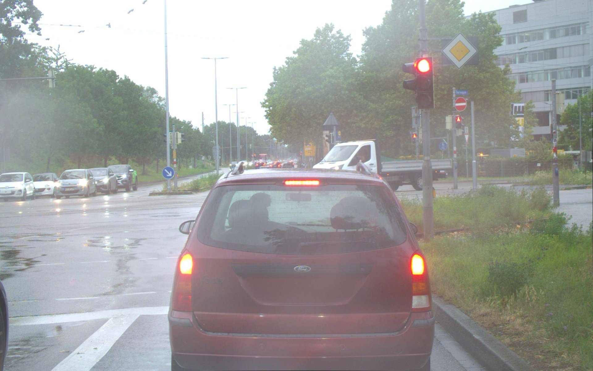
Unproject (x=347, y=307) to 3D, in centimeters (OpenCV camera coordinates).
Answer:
(31, 72, 611)

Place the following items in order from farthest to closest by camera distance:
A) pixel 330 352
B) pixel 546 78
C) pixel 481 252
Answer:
pixel 481 252
pixel 546 78
pixel 330 352

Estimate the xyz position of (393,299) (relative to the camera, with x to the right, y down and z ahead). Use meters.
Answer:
(0.57, 0.67, 6.09)

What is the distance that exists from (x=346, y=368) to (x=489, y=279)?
5.07 metres

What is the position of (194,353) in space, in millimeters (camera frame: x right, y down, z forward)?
(-571, 978, 6062)

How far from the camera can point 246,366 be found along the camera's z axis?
604cm

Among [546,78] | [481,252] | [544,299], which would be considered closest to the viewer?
[546,78]

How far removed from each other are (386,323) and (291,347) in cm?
56

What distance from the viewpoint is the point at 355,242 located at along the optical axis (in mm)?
6140

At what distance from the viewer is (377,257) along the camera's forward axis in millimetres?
6068

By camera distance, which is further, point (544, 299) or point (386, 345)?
point (544, 299)

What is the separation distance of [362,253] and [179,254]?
1056 mm

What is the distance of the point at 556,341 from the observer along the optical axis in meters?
8.13

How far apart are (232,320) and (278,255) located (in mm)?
451

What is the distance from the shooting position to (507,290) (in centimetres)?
958

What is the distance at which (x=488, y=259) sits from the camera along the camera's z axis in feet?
42.2

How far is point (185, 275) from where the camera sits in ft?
22.6

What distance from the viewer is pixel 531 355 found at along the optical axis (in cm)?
783

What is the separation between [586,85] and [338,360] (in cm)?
257

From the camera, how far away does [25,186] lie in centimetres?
5359

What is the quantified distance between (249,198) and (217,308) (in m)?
0.66

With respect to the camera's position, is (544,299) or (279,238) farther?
(544,299)

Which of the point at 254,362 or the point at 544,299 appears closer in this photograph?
the point at 254,362
